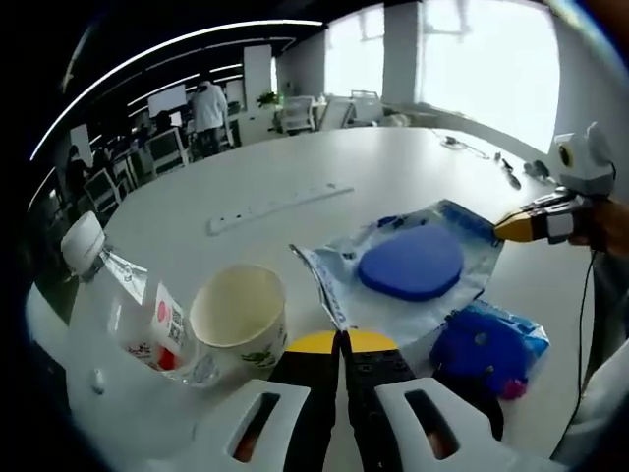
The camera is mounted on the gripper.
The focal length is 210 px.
Input: What's the 3D distance pixel x=330, y=89 to pixel x=461, y=336 (meters)? Just the number.
Output: 4.53
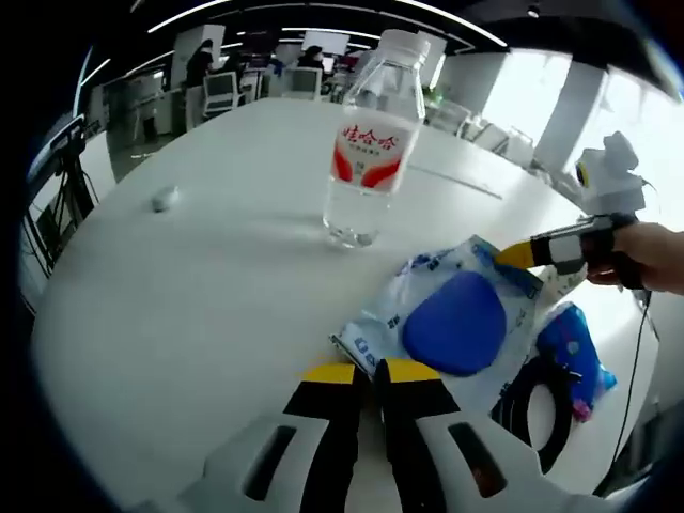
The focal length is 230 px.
Input: What's the 3D distance pixel x=213, y=124 to pixel x=445, y=381 (meters)? Just the number.
Output: 0.65
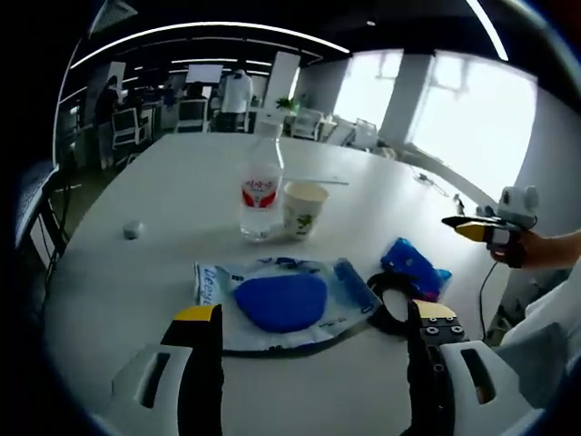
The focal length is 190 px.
Input: What's the 3D distance pixel x=275, y=167 to pixel x=146, y=234 (meters)? Just the number.
Output: 0.24
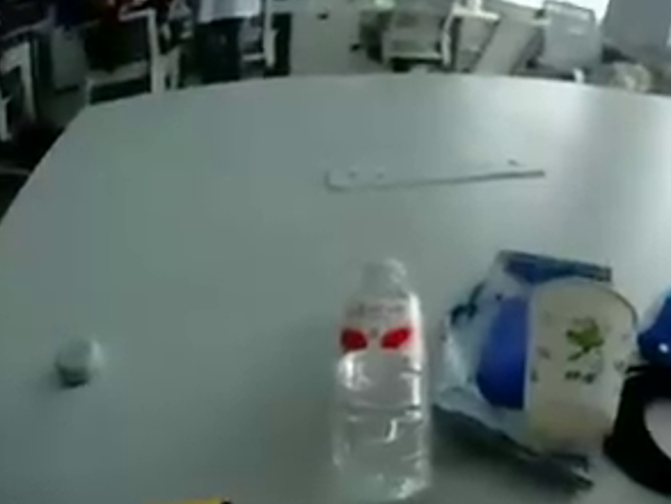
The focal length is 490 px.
Input: What's the 3D distance pixel x=351, y=49 to pixel x=532, y=40 (meters)? Just the number.
Output: 1.67
